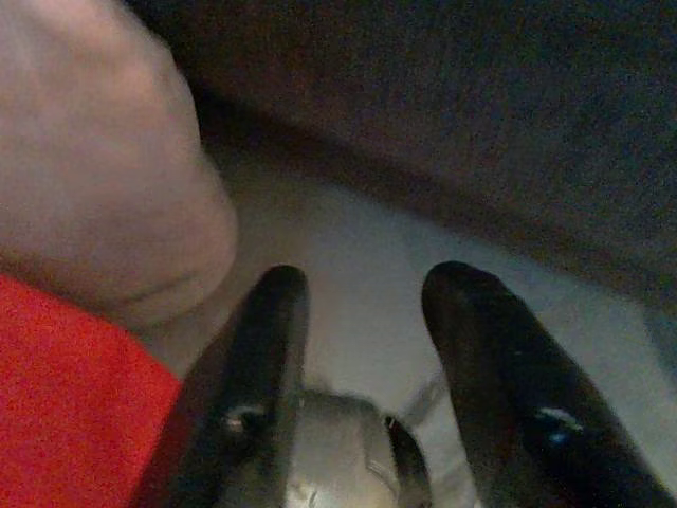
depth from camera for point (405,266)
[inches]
Depth: 19.0 in.
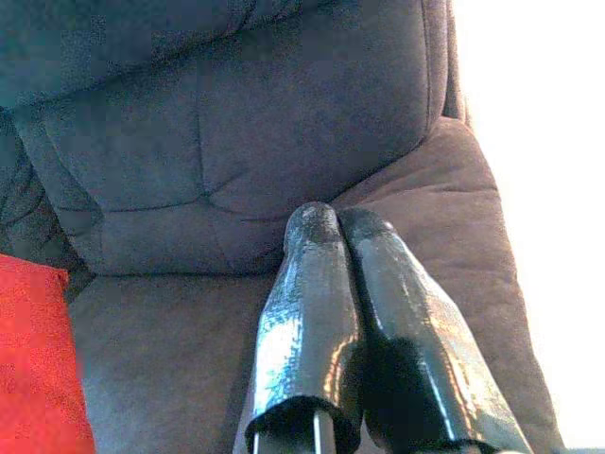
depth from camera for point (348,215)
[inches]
Depth: 3.5 in.
